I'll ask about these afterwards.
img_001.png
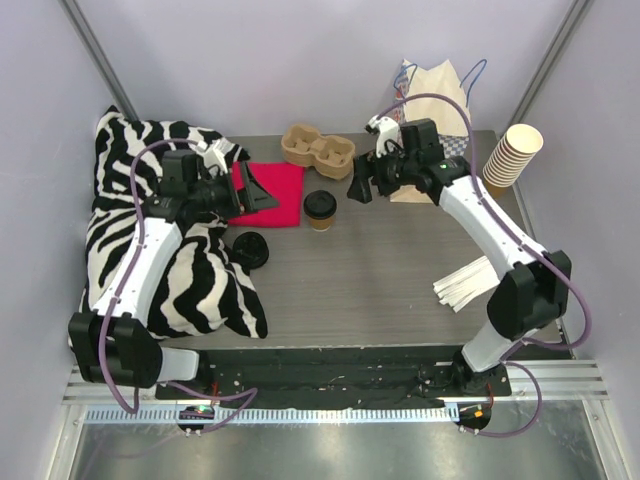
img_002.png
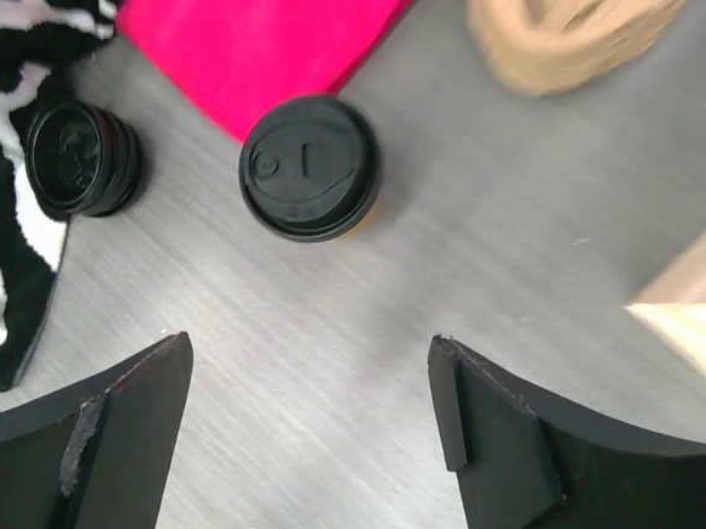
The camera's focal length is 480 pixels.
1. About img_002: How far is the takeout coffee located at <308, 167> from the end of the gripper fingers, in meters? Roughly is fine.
0.15
